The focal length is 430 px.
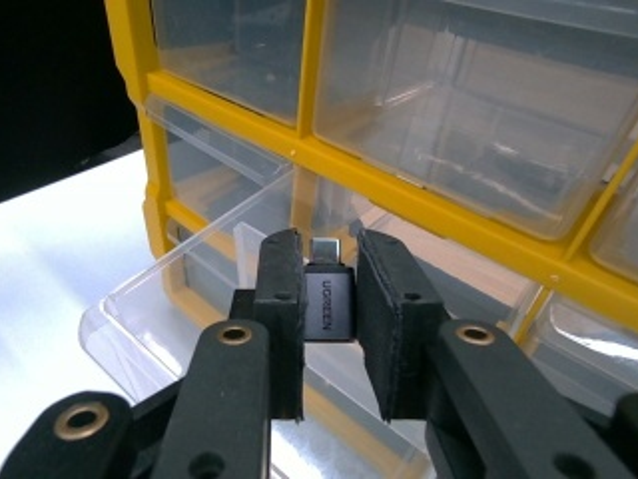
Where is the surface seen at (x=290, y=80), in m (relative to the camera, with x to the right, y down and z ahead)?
(-0.014, -0.073, 0.199)

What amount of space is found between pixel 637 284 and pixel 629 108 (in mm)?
58

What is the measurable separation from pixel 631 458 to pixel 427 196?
12.9 centimetres

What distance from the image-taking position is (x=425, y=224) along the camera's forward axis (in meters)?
0.181

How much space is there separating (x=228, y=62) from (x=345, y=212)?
99 mm

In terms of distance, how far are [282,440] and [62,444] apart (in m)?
0.286

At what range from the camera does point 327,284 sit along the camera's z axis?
0.340ft

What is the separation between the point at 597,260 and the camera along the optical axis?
0.152 m

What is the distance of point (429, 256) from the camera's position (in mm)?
192

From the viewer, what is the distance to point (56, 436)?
0.169 feet

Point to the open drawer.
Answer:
(168, 300)

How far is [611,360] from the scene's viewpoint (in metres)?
0.160

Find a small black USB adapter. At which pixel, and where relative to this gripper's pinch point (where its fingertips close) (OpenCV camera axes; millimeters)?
(327,304), offset (1, 9, -11)

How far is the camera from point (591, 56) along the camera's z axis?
0.419 ft

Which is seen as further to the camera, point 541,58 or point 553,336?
point 553,336

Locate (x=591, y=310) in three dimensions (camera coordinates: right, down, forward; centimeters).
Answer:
(9.3, 2.4, 15.4)

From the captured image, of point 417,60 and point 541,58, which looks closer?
point 541,58

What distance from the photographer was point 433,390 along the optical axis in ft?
0.248

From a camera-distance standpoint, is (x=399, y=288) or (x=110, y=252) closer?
(x=399, y=288)
